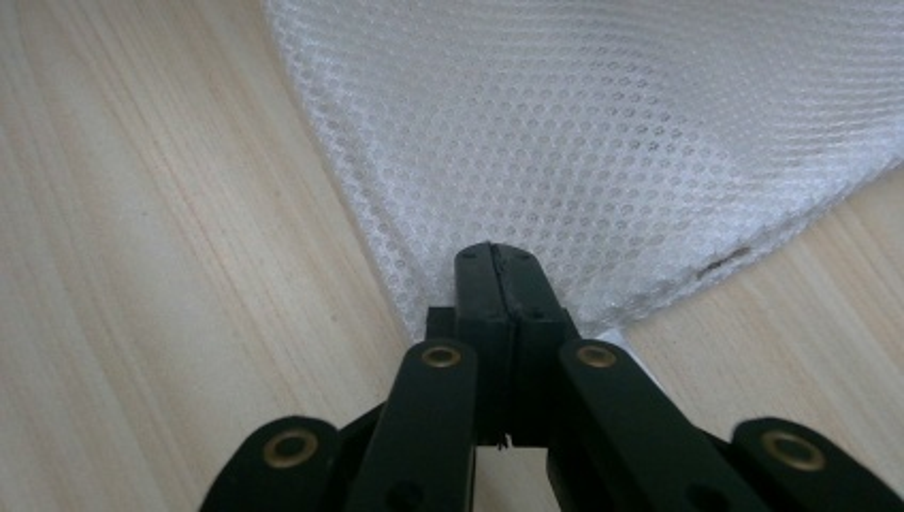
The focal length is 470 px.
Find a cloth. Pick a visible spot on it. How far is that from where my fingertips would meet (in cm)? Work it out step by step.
Where the fingertips would meet: pixel (487, 282), depth: about 11.2 cm
Cloth: pixel (619, 118), depth: about 10.9 cm
Ahead = object depth - fingertip depth = 10.9 - 11.2 = -0.3 cm
Right of the fingertips: about 3.1 cm
Down from the fingertips: about -3.9 cm
Total distance = sqrt(ahead^2 + right^2 + down^2) = sqrt((-0.3)^2 + 3.1^2 + (-3.9)^2) = 5.0 cm
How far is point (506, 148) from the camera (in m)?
0.108
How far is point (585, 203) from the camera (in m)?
0.106
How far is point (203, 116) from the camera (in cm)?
12.4
